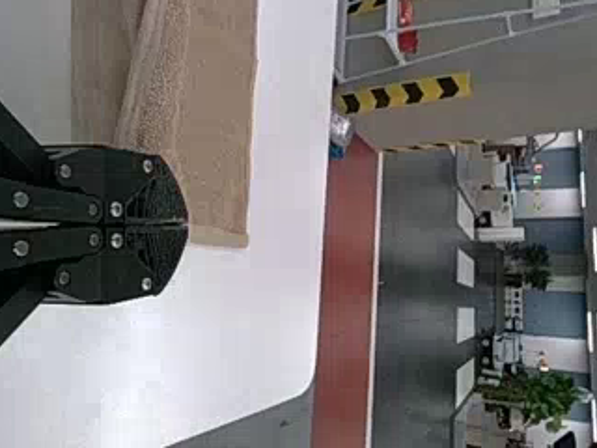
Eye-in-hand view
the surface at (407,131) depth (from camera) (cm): 264.6
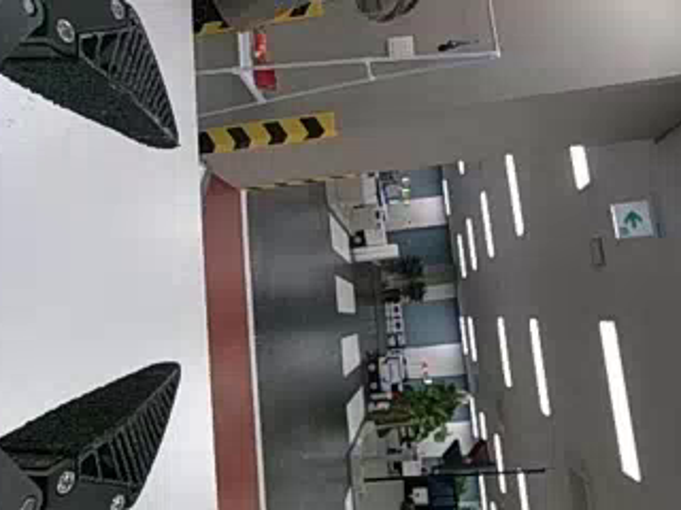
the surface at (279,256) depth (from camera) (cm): 411.0
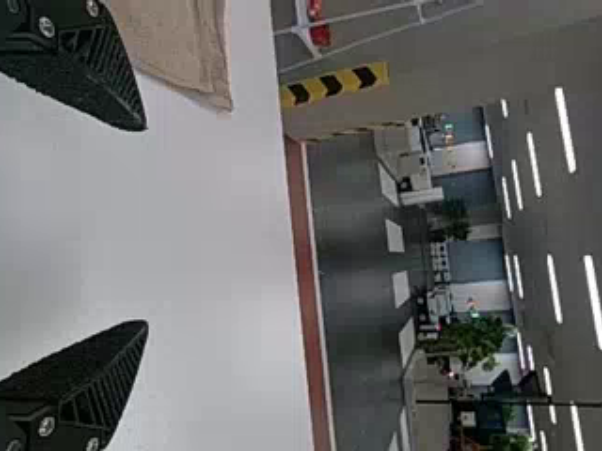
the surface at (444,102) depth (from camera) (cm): 252.8
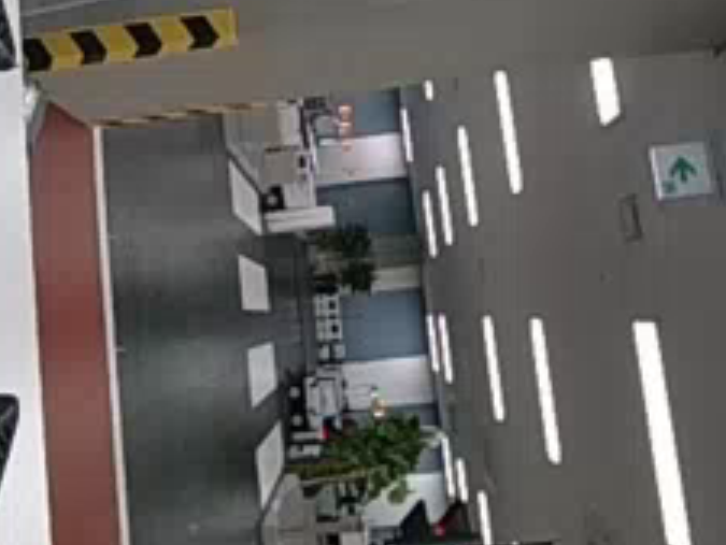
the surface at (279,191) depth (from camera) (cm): 865.5
